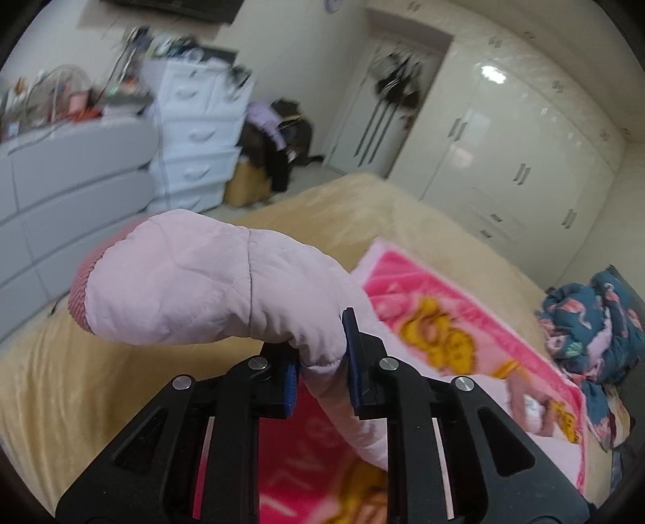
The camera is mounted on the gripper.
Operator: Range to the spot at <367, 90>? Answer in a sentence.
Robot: Its depth is about 103.0 inches.
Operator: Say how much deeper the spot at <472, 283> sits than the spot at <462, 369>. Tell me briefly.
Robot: Roughly 15.7 inches farther from the camera.
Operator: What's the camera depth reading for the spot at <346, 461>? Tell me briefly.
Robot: Somewhere near 8.9 inches.
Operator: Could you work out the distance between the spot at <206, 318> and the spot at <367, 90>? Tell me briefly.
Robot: Around 132.9 inches.
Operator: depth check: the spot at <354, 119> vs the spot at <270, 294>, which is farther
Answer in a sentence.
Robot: It would be the spot at <354, 119>.
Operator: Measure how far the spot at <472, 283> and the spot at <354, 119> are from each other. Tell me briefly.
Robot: About 109.5 inches apart.
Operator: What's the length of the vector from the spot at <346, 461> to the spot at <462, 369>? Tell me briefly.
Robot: Somewhere around 13.4 inches.
